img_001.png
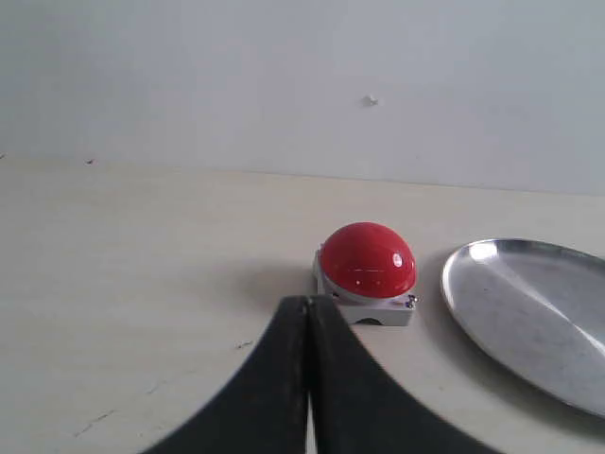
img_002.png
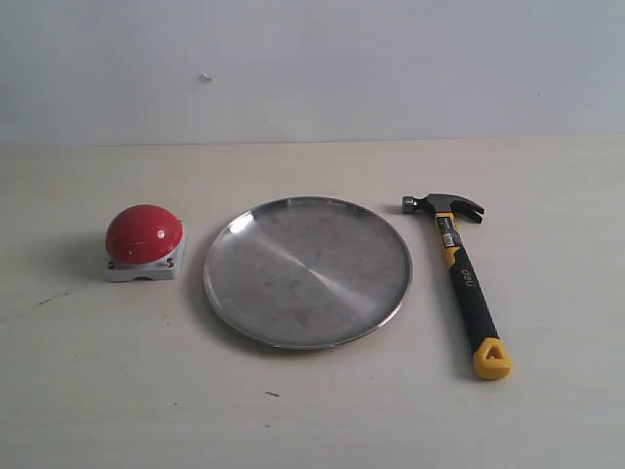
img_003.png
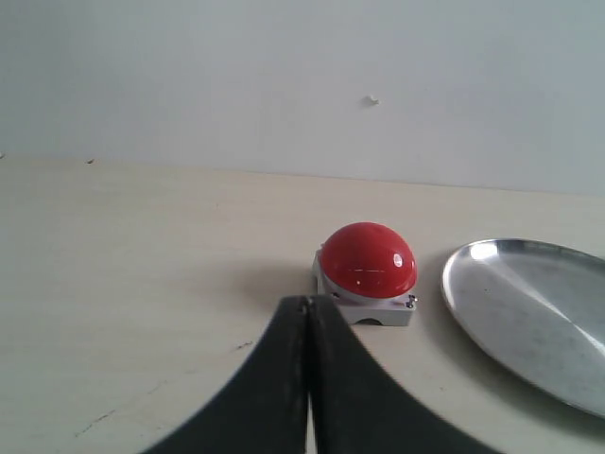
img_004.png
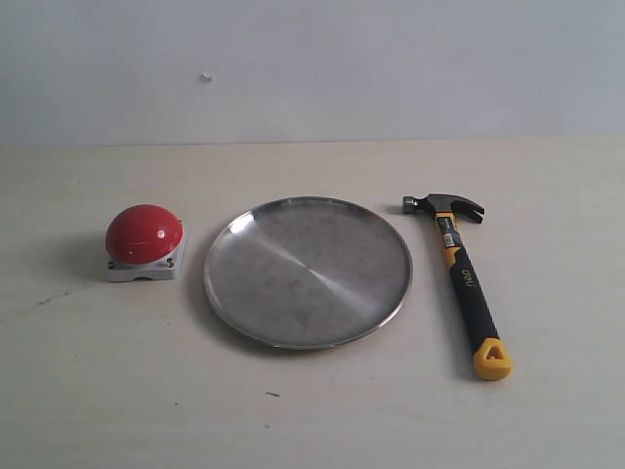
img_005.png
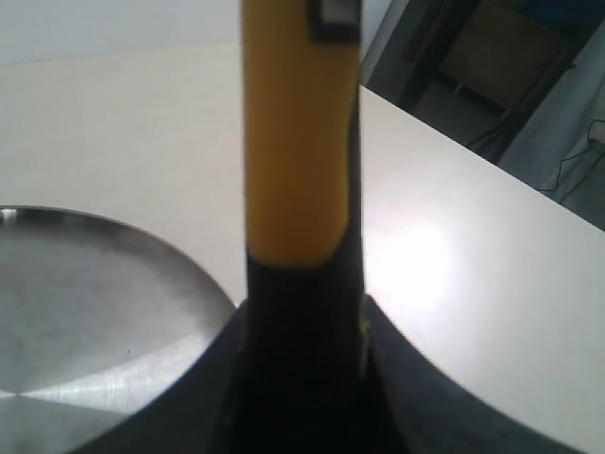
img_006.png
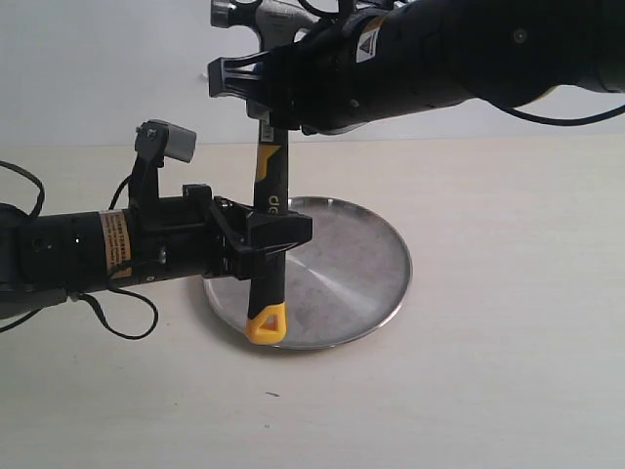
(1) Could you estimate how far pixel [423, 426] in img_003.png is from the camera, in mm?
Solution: about 64 millimetres
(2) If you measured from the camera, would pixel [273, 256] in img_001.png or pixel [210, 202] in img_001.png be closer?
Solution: pixel [273, 256] in img_001.png
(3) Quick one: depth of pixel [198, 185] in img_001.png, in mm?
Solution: about 634 millimetres
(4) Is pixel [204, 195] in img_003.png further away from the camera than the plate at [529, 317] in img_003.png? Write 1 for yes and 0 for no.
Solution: 1
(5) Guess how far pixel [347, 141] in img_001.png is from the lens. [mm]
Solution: about 666 millimetres
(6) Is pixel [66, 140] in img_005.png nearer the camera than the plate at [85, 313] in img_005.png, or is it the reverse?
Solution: the plate at [85, 313] in img_005.png
